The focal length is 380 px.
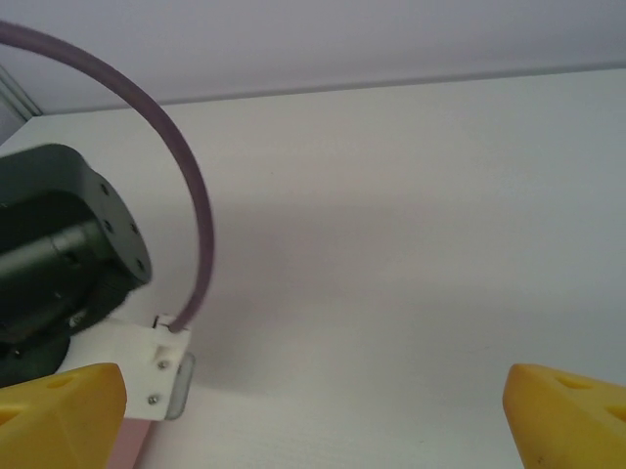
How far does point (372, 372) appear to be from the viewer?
0.945 ft

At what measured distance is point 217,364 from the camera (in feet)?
1.058

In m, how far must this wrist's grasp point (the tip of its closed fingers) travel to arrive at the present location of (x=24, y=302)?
0.121

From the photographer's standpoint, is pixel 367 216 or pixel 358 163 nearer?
pixel 367 216

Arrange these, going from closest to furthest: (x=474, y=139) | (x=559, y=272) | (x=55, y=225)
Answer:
1. (x=55, y=225)
2. (x=559, y=272)
3. (x=474, y=139)

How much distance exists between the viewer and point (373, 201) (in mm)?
396

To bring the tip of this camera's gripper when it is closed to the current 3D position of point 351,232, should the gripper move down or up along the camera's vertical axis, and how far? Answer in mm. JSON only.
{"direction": "up", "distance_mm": 37}

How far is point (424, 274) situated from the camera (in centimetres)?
32.9

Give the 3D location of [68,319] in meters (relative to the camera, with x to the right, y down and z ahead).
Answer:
(-0.104, 0.036, 0.160)

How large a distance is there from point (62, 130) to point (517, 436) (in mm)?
827

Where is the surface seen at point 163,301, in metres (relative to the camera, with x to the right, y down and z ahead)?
(-0.151, 0.068, 0.380)

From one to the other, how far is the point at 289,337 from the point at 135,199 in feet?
1.011

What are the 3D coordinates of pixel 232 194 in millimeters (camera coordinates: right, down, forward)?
(-99, -47, 458)

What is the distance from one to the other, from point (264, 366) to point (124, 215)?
17.5 cm

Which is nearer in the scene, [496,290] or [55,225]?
[55,225]

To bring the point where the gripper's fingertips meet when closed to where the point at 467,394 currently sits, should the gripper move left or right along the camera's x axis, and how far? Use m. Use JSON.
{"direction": "right", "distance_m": 0.105}

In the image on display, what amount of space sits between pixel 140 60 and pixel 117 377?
2.283ft

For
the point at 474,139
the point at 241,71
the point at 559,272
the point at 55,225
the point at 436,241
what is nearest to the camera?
the point at 55,225

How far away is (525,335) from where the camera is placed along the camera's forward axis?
10.89 inches

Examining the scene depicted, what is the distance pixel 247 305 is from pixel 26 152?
231mm

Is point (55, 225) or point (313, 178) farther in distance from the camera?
point (313, 178)

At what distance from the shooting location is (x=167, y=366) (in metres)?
0.228

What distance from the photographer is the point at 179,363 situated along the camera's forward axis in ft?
0.774

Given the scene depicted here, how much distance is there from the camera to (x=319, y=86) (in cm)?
59.1

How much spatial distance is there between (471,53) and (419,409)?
0.462 metres

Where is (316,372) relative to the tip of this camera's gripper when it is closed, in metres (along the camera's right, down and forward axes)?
(0.000, 0.073, 0.205)

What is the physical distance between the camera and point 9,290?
0.457ft
